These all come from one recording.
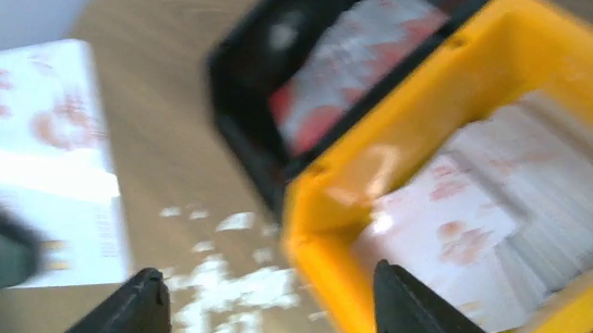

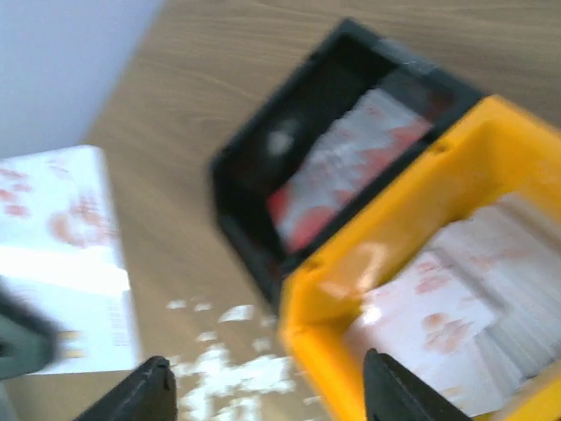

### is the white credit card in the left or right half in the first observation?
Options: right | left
left

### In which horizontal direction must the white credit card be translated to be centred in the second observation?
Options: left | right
right

